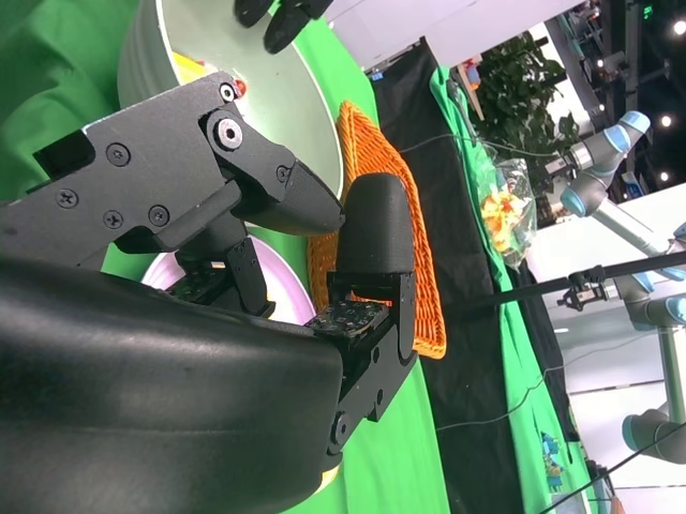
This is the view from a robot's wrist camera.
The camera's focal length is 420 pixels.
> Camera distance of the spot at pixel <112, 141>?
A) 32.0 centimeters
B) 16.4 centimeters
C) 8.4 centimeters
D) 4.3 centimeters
C)
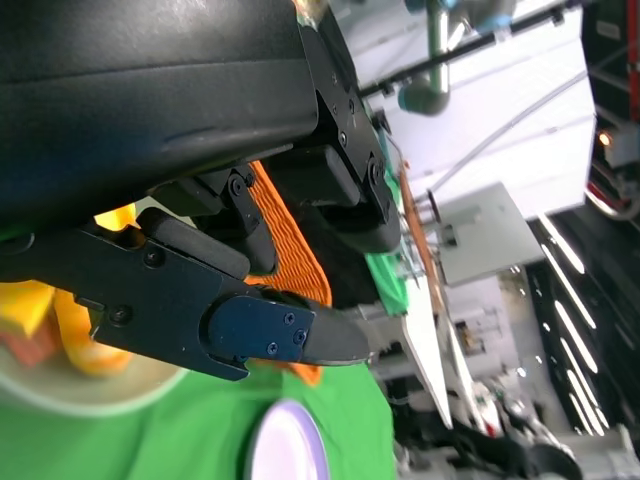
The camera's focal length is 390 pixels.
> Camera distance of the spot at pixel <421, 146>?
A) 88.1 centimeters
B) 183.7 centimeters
B)
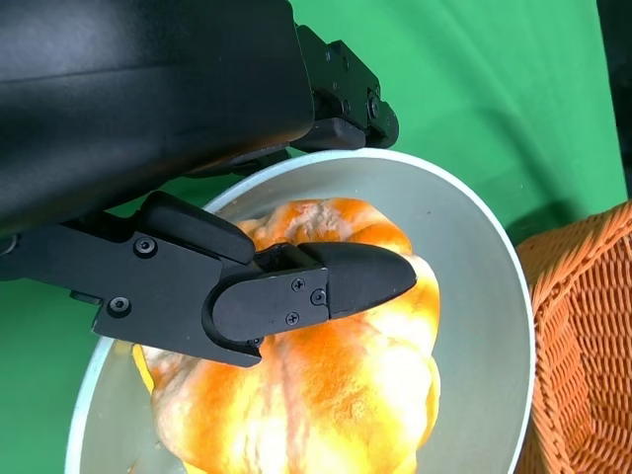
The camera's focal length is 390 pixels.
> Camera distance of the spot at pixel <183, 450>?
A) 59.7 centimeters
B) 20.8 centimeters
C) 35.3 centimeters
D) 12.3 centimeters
D)
